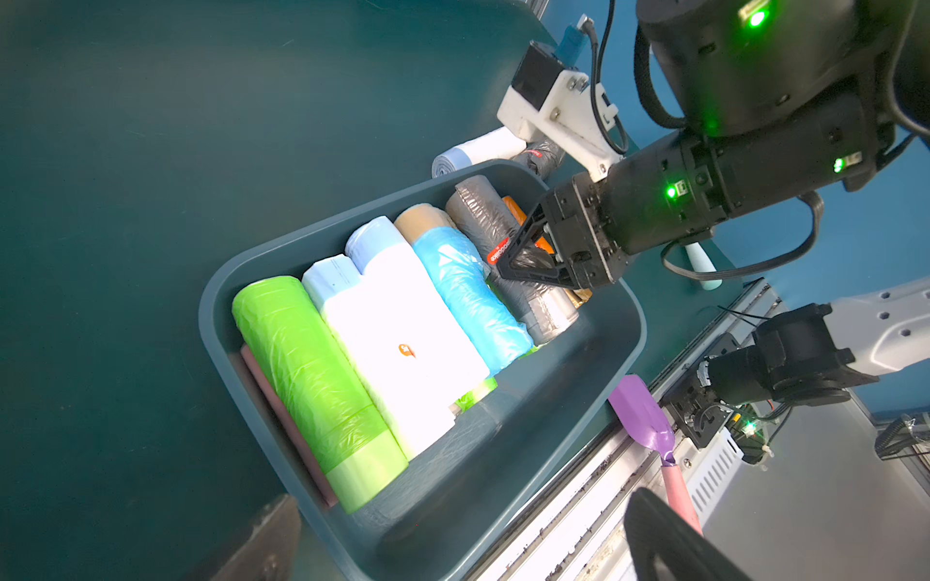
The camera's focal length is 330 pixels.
The grey roll at (540, 305) is the target. Which way does the green roll at (302, 359) have to move in the image to reach it, right or left?
[A] right [B] left
[A]
The white roll at (356, 311) is where the grey roll at (540, 305) has to end up. Which way does it move, left or right?
[A] right [B] left
[B]
